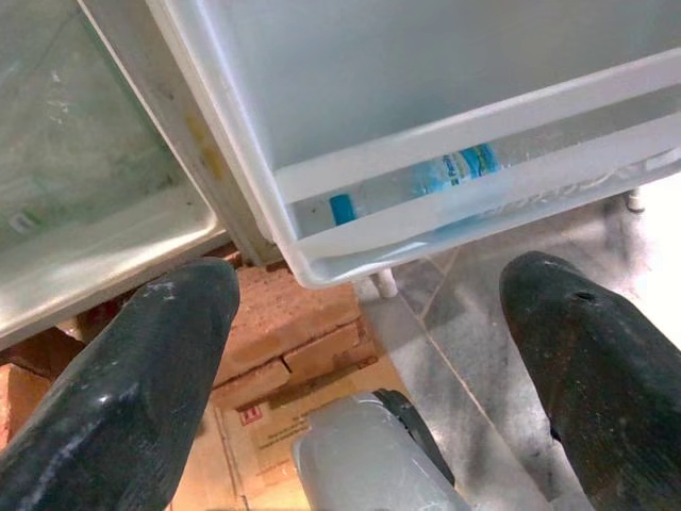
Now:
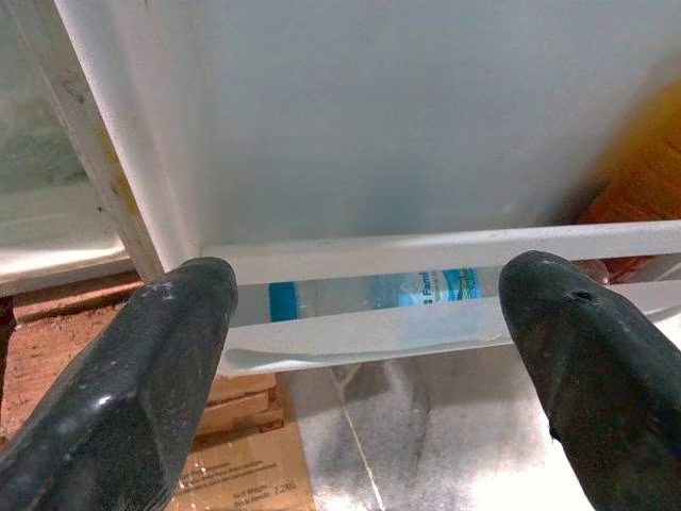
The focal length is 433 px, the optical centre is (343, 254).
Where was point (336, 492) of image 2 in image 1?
[437, 404]
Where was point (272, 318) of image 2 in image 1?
[337, 223]
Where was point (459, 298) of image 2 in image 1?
[480, 174]
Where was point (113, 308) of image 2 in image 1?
hidden
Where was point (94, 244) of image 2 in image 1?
[191, 229]
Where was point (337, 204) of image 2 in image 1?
[365, 136]
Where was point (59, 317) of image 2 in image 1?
hidden
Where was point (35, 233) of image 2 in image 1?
[148, 232]
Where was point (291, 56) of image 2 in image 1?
[297, 25]
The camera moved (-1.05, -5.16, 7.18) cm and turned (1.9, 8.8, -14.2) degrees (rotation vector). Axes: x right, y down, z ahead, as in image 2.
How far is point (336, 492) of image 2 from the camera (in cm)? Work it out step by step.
In image 1: (437, 404)
Lens distortion: small
Without the rotation = (437, 404) rotated by (-1.9, -8.8, 14.2) degrees = (329, 428)
Disparity in y = 428 - 492 = -64 px
Pixels from centre = 428 - 254 = 174 px
Depth = (focal length * move down - pixels from centre * move ahead) / disparity = (433 * (-5.16) - 174 * 7.18) / (-64) = (-2234.28 - 1249.32) / (-64) = -3483.6 / (-64) = 54.4 cm
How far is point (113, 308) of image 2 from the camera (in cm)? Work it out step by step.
In image 1: hidden, so can't triangulate
Depth by eye ~ 38.7 cm
